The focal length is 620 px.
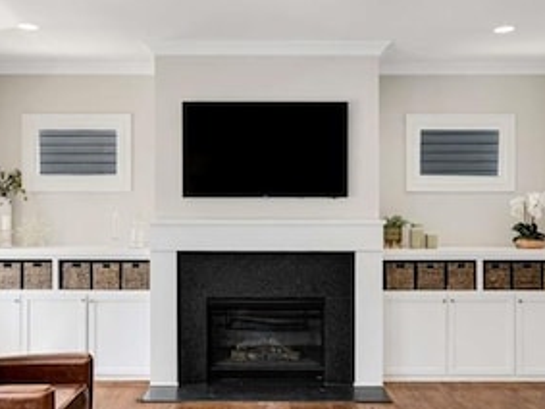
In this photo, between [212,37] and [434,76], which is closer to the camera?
[212,37]

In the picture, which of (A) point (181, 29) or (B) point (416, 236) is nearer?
(A) point (181, 29)

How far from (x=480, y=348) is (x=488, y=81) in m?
2.42

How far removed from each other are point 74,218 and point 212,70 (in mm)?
1951

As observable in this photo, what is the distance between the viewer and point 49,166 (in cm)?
573

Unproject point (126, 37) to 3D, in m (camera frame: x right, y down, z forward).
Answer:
(-1.14, -1.30, 4.86)

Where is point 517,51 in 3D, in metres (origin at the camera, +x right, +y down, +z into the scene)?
(2.10, -1.31, 5.34)

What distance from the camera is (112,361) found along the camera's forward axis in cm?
515

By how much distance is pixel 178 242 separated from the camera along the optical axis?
4.93m

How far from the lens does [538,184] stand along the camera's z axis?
573 cm

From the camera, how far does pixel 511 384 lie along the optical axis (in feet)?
16.7

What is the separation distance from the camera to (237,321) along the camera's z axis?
16.7 feet

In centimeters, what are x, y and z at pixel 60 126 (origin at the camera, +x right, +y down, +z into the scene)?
(-195, -72, 572)

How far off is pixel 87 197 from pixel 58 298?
103 cm

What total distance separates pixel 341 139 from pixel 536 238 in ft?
6.38

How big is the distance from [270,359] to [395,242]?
58.5 inches

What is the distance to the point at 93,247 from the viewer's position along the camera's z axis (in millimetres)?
5383

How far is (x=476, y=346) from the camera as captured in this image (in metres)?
5.14

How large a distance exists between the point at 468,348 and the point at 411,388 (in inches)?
24.5

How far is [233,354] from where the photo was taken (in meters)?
5.09
